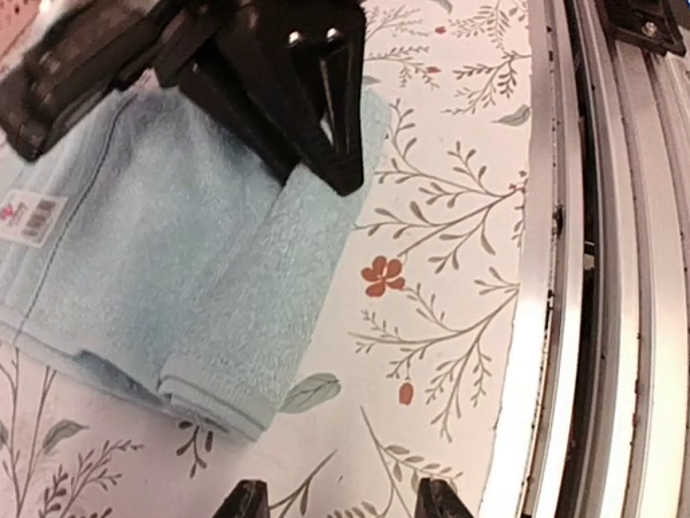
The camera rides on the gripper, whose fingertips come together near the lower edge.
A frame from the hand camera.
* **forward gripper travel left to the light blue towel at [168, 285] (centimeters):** 10.0
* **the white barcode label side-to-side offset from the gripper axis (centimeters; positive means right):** -17.3
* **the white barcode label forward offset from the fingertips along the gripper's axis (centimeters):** 13.6
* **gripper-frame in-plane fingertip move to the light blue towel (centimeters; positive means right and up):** -7.4, 0.2
